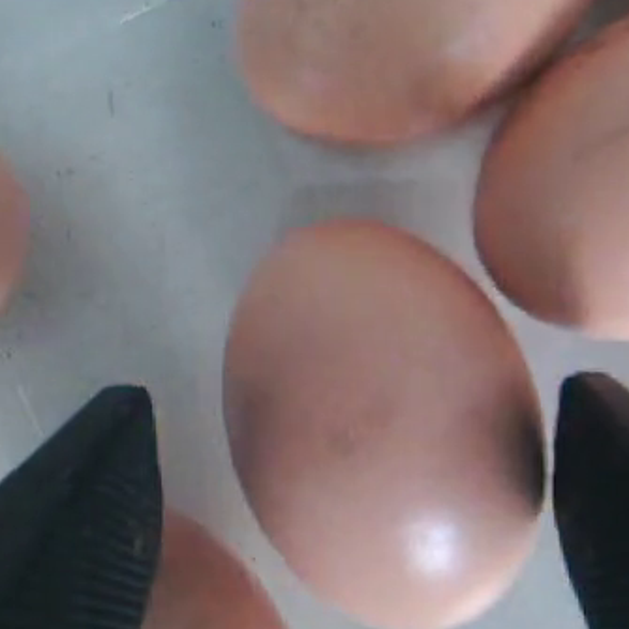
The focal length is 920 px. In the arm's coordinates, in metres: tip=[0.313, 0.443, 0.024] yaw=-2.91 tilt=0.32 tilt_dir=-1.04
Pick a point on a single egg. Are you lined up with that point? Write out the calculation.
Single egg: pixel (383, 425)
Going straight down, the gripper lands at: (354, 450)
Offset right in the picture ≈ 0.005 m
Offset up in the picture ≈ 0.006 m
Picture right, in the arm's axes = (cos(yaw), sin(yaw)) = (cos(-2.91), sin(-2.91)) = (-0.973, -0.230)
Picture up, in the arm's axes = (-sin(yaw), cos(yaw)) = (0.230, -0.973)
Move = offset right * picture right + offset up * picture up = 0.005 * (-0.973, -0.230) + 0.006 * (0.230, -0.973) = (-0.003, -0.007) m
Goal = tip + move = (0.313, 0.443) + (-0.003, -0.007) = (0.310, 0.436) m
Length of the move = sqrt((-0.003)^2 + (-0.007)^2) = 0.008 m
Lined up (within 0.02 m)? 0.008 < 0.02, so yes
